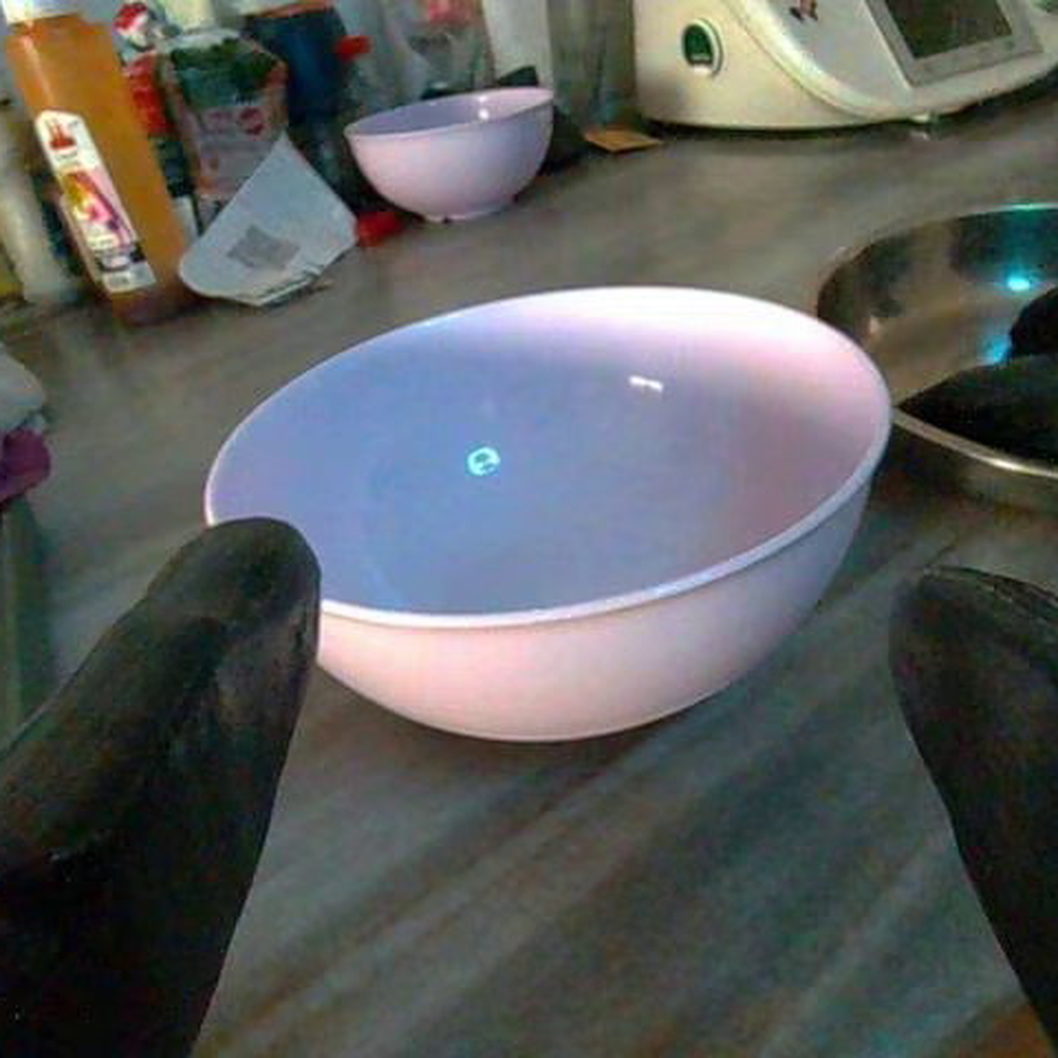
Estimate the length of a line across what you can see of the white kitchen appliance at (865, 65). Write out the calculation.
Physical size ≈ 29.5 cm
Endpoints: (635, 65), (1056, 65)
Size in pixels = 1056 − 635 = 421 px
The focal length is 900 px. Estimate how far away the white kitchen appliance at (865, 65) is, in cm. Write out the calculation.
Distance from the camera = focal length × physical size ÷ size in pixels = 900 × 29.5 ÷ 421 = 63.1 cm
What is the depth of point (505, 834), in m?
0.175
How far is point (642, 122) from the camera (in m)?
0.737
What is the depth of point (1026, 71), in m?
0.600
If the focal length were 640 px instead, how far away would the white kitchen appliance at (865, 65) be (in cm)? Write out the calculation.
Distance from the camera = focal length × physical size ÷ size in pixels = 640 × 29.5 ÷ 421 = 44.8 cm
